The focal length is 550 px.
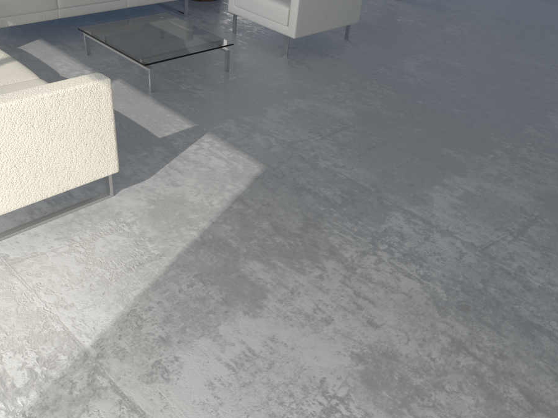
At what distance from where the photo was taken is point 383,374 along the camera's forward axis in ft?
6.08

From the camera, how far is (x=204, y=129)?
315 centimetres

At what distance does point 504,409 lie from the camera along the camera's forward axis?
178 centimetres

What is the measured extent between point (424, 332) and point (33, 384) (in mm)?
1345

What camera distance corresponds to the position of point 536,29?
554 cm

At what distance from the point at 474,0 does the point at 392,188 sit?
175 inches

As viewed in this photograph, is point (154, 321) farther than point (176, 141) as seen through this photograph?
No

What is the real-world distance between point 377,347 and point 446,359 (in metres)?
0.25

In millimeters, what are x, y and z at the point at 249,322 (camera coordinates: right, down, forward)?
(-106, 414, 1988)

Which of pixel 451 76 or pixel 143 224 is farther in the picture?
pixel 451 76

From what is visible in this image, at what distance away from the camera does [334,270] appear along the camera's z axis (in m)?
2.27

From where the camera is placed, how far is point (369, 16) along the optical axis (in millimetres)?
5328

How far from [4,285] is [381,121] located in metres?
2.35

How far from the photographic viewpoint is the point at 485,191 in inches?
114

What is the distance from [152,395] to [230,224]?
924 mm

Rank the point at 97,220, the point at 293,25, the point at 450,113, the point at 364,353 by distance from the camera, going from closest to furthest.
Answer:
the point at 364,353 < the point at 97,220 < the point at 450,113 < the point at 293,25

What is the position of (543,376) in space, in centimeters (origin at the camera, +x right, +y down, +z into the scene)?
(93, 59, 191)

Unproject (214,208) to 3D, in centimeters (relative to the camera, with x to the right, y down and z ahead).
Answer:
(-30, 0, 254)

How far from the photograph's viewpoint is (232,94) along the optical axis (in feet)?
11.7

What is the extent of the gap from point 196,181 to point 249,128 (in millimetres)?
661

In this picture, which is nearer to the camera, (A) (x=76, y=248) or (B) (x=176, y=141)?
(A) (x=76, y=248)

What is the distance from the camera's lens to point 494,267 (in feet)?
7.81

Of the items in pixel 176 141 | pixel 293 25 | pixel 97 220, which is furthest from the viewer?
pixel 293 25
